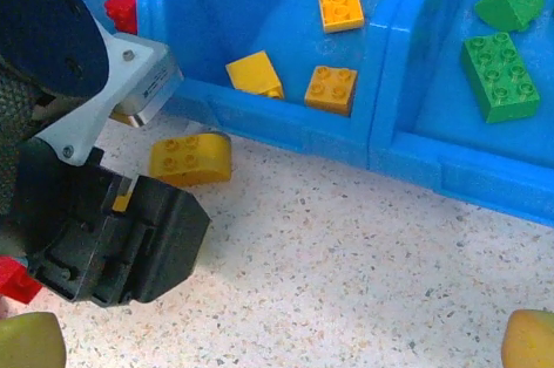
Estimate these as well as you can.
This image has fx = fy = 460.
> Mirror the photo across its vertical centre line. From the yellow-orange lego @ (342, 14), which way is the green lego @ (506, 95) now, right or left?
Left.
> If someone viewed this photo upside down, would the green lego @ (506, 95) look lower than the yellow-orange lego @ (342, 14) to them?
No.
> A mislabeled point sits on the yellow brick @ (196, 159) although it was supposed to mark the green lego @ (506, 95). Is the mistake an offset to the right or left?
Left.
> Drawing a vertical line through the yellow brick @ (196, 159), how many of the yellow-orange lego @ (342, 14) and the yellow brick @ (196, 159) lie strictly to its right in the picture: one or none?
One.
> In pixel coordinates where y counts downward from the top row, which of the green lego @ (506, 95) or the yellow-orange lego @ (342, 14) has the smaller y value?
The yellow-orange lego.
